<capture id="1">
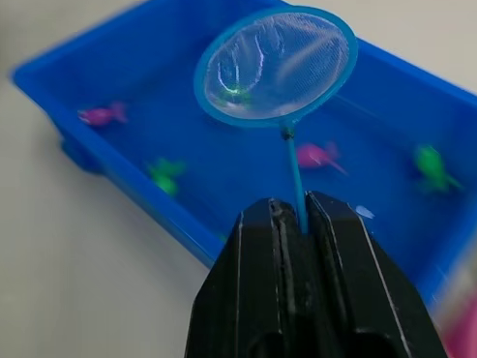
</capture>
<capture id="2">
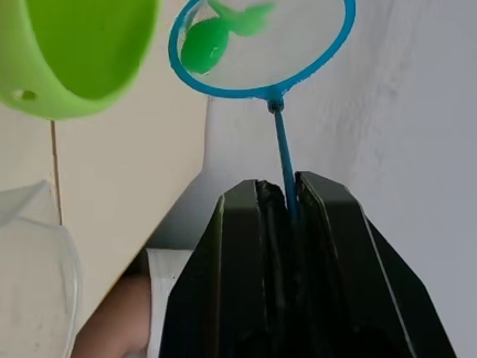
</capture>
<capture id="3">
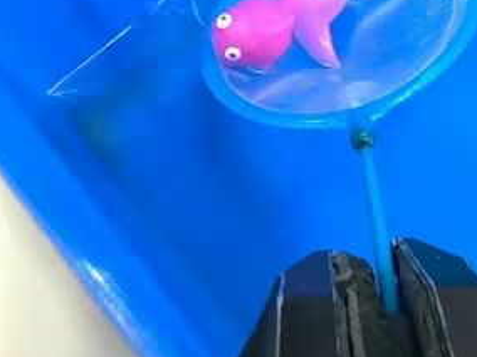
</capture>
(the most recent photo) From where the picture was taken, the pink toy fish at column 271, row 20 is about 17 centimeters away.
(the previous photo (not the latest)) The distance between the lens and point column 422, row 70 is 60 centimeters.
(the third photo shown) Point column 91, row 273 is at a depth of 13 centimeters.
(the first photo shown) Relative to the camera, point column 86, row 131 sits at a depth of 25 centimeters.
